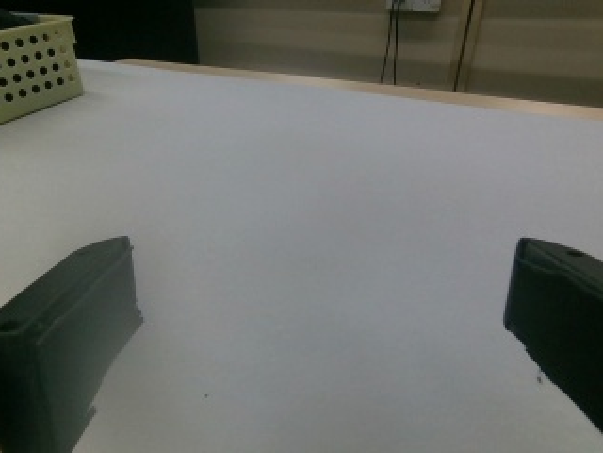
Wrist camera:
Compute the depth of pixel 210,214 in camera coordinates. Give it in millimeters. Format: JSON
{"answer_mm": 260}

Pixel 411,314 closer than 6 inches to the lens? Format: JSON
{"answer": false}

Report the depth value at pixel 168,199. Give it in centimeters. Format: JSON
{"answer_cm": 27.5}

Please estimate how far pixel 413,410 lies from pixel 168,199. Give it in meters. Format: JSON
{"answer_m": 0.200}

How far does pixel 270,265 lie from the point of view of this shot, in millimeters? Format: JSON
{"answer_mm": 219}

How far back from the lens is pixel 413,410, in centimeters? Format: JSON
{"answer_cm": 15.3}

